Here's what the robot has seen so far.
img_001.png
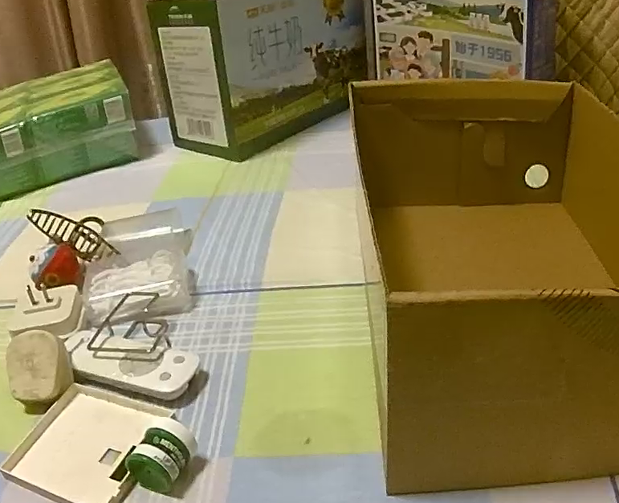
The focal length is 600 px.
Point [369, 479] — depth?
30.9 cm
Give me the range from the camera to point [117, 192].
66.5 cm
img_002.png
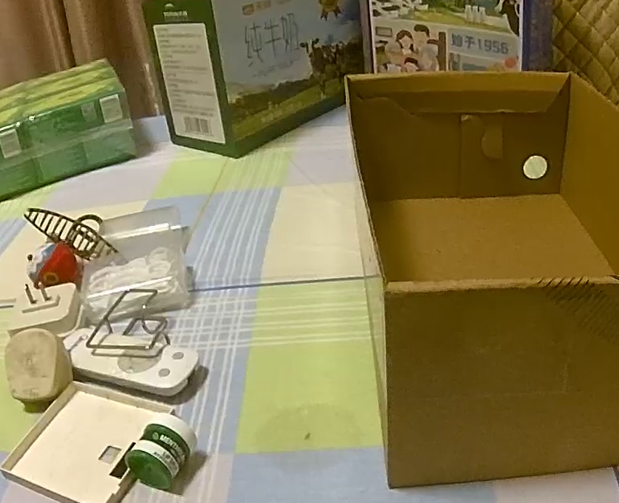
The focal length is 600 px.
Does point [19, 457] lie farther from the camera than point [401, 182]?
No
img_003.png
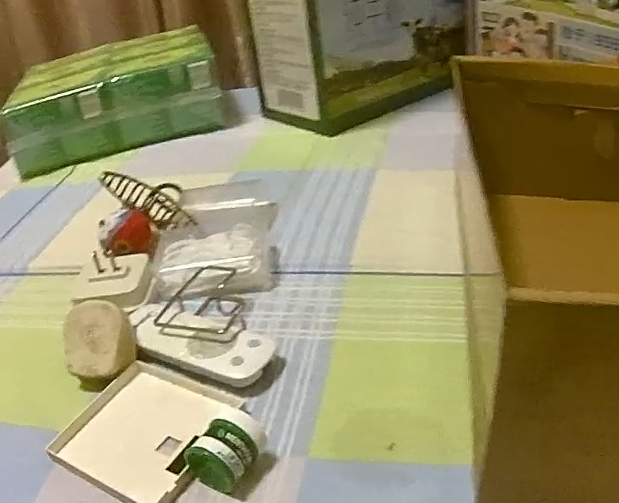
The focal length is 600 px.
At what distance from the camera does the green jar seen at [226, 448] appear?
27.4 cm
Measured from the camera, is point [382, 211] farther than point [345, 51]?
No
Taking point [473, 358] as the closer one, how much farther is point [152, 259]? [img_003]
16.5 cm
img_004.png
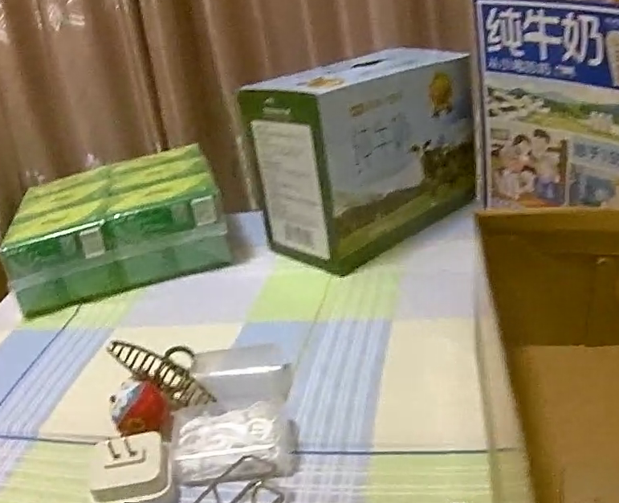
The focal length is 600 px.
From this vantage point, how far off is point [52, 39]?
153.6 cm
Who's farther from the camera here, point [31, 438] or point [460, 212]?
Point [460, 212]
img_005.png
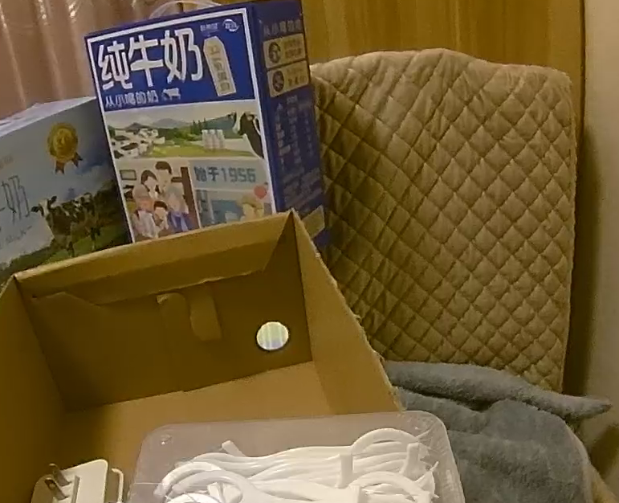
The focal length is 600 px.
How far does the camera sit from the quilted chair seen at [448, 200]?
72.7 cm
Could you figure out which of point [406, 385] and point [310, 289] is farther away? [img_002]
Point [310, 289]
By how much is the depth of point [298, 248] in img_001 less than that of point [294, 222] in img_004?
13.4 cm
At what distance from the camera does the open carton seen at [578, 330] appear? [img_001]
23.8 cm
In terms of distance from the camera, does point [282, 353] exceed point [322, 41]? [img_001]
No
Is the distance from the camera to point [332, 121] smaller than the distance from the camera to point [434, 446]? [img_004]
No
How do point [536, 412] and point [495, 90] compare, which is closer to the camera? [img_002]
Point [536, 412]
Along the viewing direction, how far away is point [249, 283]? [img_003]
43.1 cm
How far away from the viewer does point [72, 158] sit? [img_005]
64.8 cm
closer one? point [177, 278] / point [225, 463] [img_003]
Point [225, 463]
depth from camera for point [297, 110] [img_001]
74.6 cm
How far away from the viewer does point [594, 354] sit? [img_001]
24.4 cm
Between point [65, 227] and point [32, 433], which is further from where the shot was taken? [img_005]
Point [65, 227]
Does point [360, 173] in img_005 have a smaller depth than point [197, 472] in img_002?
No
